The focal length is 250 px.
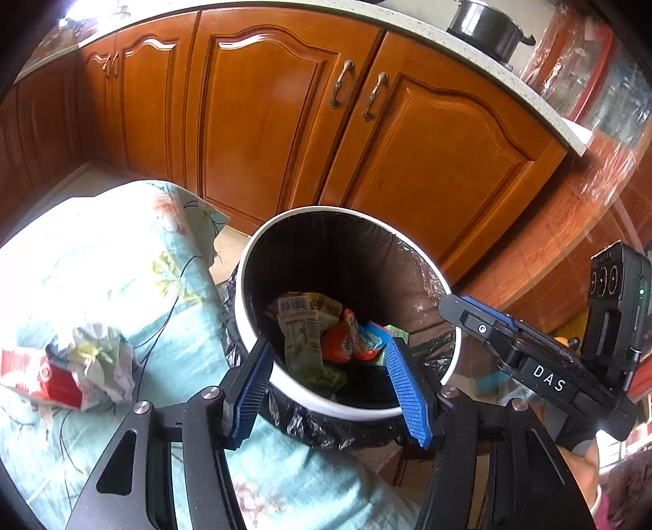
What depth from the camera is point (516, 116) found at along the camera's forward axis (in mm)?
313

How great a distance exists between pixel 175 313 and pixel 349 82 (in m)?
0.456

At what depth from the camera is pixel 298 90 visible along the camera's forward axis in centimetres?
40.4

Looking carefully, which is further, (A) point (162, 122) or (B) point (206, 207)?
(A) point (162, 122)

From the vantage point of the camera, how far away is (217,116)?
0.496m

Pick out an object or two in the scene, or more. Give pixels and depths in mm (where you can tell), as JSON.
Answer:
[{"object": "red snack wrapper", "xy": [342, 347]}, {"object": "green juice pouch", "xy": [306, 330]}, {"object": "floral tablecloth", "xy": [122, 253], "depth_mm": 182}, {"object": "white round trash bin", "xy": [261, 261], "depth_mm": 208}, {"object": "pot", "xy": [484, 24]}, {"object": "crumpled paper ball", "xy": [97, 359]}]

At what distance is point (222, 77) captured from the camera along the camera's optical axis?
1.348 feet

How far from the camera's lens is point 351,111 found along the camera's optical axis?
1.363 ft

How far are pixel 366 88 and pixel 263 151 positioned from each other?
0.287 meters

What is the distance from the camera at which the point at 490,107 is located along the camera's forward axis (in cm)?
32.3

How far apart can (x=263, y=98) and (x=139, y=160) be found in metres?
0.637

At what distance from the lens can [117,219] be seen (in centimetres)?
19.9

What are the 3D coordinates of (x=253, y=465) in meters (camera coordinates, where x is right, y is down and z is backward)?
(-0.048, 0.121, -0.125)

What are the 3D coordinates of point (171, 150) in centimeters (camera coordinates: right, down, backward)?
(-49.4, -40.0, -61.9)

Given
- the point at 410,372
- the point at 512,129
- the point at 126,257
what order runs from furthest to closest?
1. the point at 512,129
2. the point at 126,257
3. the point at 410,372

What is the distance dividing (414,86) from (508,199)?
337 mm

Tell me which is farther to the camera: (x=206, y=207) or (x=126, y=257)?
(x=206, y=207)

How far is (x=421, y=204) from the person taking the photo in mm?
540
